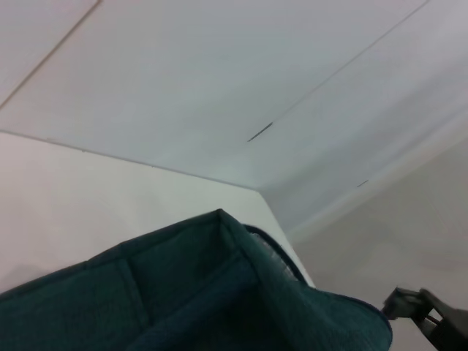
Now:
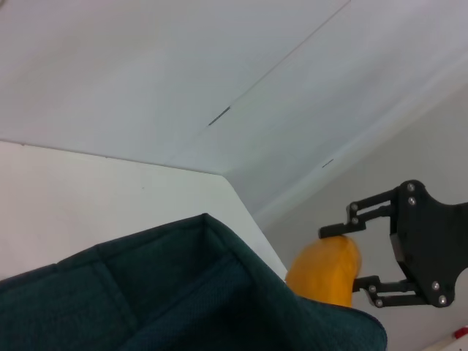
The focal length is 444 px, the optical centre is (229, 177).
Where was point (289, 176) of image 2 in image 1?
[323, 195]
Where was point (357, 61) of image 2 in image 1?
[397, 84]
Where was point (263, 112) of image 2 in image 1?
[301, 130]
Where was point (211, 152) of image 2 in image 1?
[249, 167]
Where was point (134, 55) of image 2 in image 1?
[187, 73]
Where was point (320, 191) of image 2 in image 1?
[353, 213]
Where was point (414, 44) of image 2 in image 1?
[455, 69]
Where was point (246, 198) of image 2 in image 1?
[279, 215]
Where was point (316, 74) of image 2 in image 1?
[355, 95]
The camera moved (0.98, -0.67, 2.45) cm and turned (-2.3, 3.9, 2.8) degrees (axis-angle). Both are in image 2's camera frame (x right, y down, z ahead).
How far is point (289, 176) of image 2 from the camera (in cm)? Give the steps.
Match in image 1: (323, 195)
Lens distortion: small
With the camera's turn undone = (323, 195) rotated by (2.3, -3.9, -2.8) degrees = (292, 173)
Parallax in x = 292 − 289 = 3 px, too small to triangulate
Depth ≈ 115.0 cm
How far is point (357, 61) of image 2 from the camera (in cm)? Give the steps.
Match in image 1: (397, 84)
Lens distortion: small
With the camera's turn undone = (397, 84) rotated by (2.3, -3.9, -2.8) degrees = (360, 60)
Parallax in x = 360 − 357 = 3 px, too small to triangulate
Depth ≈ 74.1 cm
